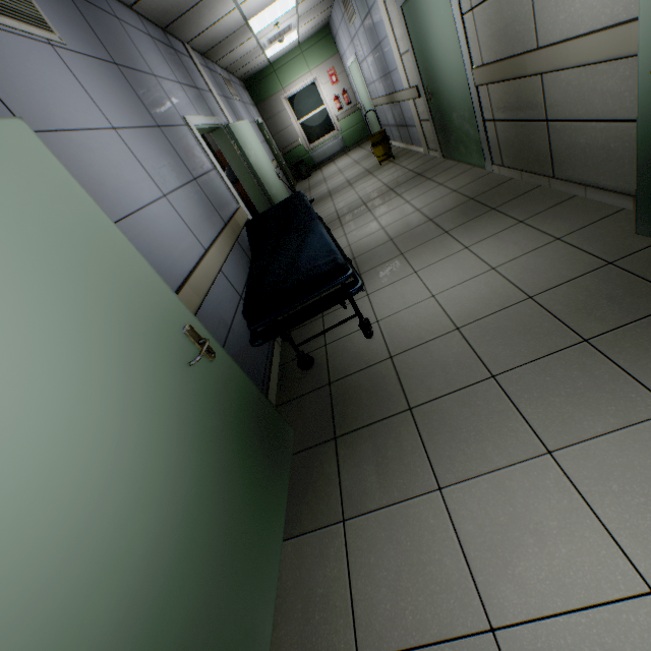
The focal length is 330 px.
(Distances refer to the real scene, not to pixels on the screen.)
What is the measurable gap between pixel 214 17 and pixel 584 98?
523 centimetres

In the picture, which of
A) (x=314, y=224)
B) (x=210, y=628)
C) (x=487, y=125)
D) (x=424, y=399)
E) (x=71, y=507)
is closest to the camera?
(x=71, y=507)

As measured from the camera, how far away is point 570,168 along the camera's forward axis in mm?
2775

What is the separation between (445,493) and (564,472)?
1.61 ft

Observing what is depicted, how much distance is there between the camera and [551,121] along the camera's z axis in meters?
2.73

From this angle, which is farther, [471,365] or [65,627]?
[471,365]

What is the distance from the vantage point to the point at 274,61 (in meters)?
10.0

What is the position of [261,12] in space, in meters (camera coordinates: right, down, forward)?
(-1.13, -5.54, 5.76)

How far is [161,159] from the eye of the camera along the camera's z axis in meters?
2.65

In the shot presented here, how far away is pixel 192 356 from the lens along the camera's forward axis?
1.57 metres

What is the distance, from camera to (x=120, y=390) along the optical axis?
1.16 metres

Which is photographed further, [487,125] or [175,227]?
[487,125]

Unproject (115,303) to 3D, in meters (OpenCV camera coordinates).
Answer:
(-0.82, -0.09, 1.28)

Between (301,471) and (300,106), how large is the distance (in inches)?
473

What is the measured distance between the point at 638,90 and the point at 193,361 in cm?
262

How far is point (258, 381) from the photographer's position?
2543 millimetres

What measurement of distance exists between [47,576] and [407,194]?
526cm

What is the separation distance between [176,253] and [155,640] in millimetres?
1987

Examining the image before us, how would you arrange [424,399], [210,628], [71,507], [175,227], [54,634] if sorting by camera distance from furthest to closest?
[175,227] > [424,399] > [210,628] > [71,507] > [54,634]

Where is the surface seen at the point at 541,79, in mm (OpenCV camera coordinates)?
(1750, -1988, 2635)

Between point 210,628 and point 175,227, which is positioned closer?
point 210,628

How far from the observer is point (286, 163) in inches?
453

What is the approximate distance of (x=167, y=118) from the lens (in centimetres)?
315
